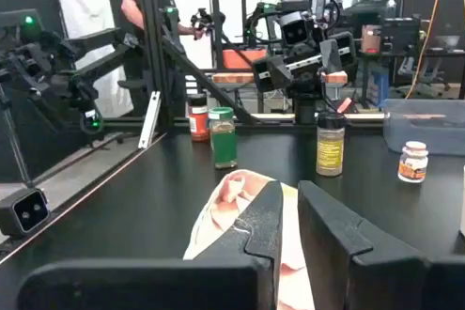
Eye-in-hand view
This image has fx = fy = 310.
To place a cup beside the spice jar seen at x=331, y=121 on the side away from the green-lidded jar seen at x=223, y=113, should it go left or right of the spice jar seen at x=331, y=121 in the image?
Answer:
right
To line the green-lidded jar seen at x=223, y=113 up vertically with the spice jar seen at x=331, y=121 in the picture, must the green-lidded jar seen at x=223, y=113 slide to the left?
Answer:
no
